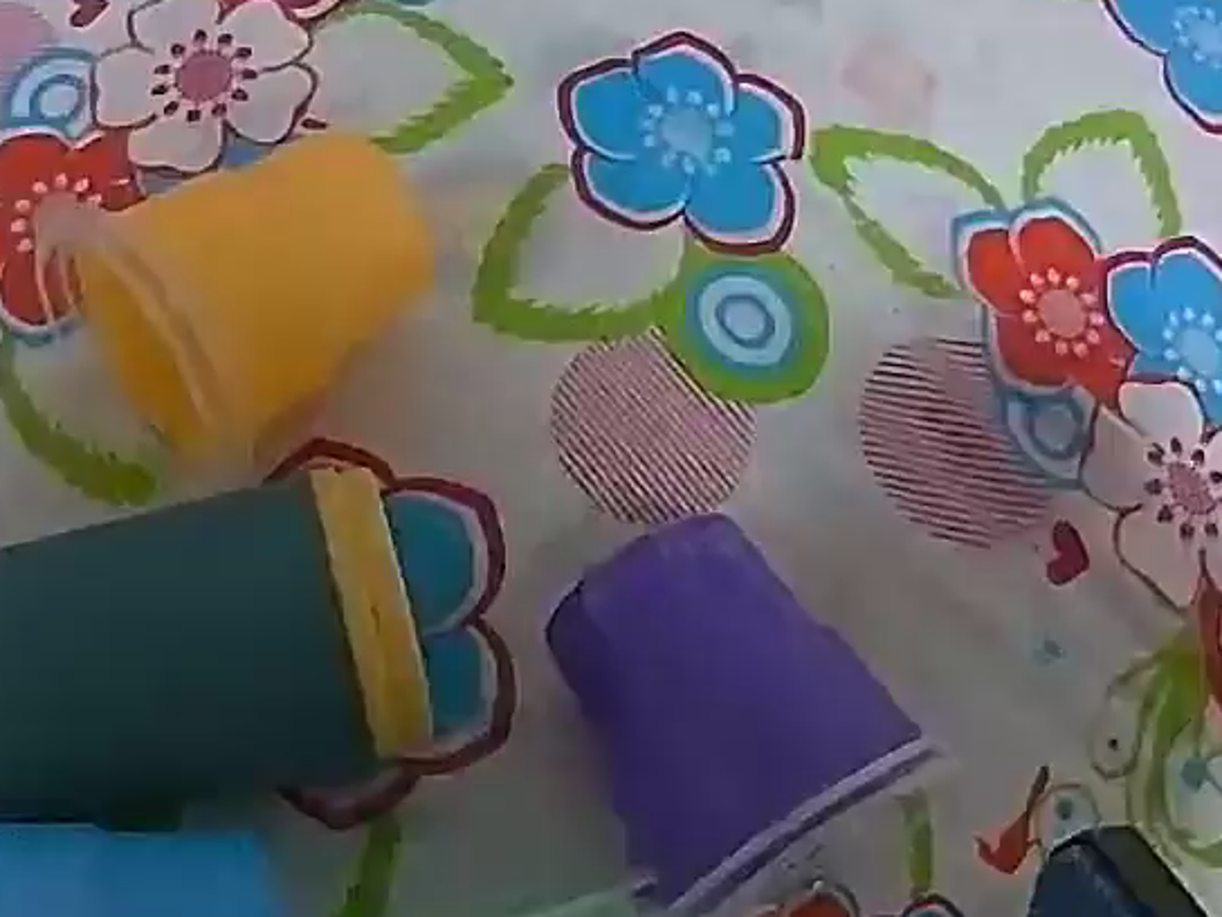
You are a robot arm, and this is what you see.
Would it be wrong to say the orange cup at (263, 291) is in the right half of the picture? Yes
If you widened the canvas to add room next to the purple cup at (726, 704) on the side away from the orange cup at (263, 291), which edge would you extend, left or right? Right
